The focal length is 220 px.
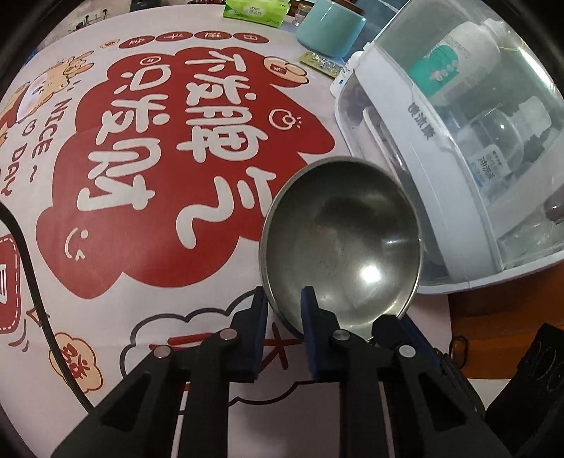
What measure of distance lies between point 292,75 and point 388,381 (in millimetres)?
337

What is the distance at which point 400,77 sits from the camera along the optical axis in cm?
11.5

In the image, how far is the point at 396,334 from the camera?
9.6cm

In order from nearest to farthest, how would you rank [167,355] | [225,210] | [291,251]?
[167,355] → [291,251] → [225,210]

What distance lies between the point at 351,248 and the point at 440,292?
9.0 cm

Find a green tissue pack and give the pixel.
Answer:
(257, 11)

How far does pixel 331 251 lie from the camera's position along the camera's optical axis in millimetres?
140

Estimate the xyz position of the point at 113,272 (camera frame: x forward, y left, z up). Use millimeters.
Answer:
(117, 116, -23)

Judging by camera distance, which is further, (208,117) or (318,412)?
(208,117)

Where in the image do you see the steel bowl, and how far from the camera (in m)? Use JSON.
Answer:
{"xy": [340, 242], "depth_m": 0.141}

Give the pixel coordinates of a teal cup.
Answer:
(331,26)

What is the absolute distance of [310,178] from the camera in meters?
0.124

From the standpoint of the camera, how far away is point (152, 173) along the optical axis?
0.145 meters

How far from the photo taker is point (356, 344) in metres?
0.070

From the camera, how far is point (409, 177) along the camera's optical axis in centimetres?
14.2

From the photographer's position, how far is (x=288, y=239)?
0.418 ft

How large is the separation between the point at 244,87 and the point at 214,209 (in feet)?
0.527

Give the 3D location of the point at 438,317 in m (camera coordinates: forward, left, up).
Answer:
(0.210, -0.200, -0.099)

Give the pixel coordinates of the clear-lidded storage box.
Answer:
(440, 148)

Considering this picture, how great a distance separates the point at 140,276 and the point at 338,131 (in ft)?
0.814
